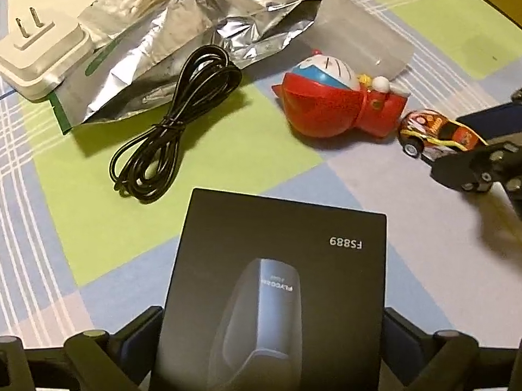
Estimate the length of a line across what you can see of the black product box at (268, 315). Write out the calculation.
Actual span ≈ 7.6 cm
Edge pixels: (166, 302), (381, 331)
Span in pixels = √((381 - 166)² + (331 - 302)²) = 217 px
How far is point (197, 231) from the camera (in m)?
0.15
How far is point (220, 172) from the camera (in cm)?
21.8
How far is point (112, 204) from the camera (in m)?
0.21
